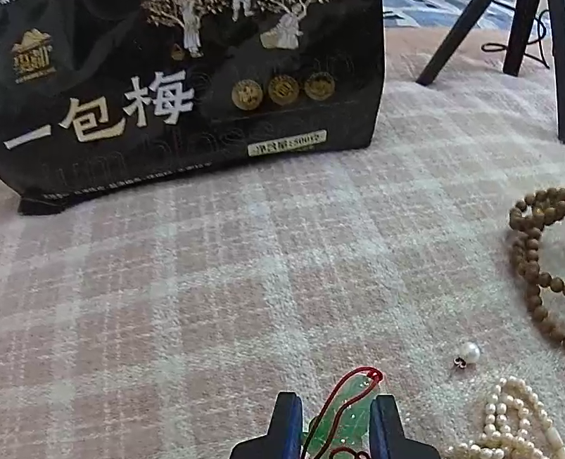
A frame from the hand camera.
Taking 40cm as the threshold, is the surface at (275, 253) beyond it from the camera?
No
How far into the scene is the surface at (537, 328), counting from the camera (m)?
The camera is 0.159m from the surface at (537, 328).
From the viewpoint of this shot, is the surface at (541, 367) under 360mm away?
Yes
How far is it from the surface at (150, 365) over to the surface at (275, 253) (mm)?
Approximately 76mm.
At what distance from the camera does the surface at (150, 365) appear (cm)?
Looks like 16.0cm.
